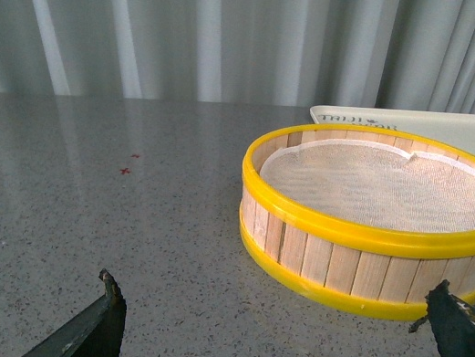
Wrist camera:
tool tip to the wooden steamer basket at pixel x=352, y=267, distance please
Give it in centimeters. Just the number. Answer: 13.6
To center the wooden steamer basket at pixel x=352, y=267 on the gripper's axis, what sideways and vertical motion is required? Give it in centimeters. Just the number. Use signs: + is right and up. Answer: [6.0, -6.5]
